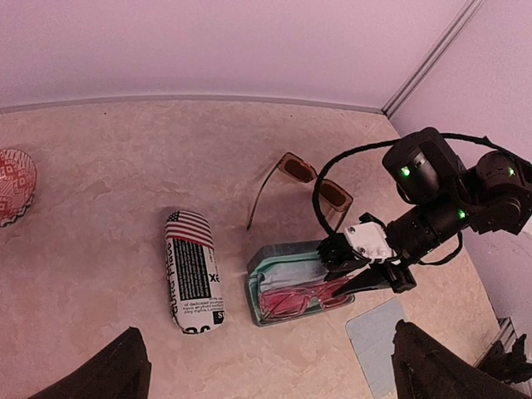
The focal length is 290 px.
### Camera distance of the pink sunglasses near 303,298?
Roughly 37.2 cm.

### Figure out whether the open blue-grey case or the blue cloth is nearer the camera.
The open blue-grey case.

### Would you mind estimating how wide the striped black-and-white pouch is?
Roughly 6.2 cm.

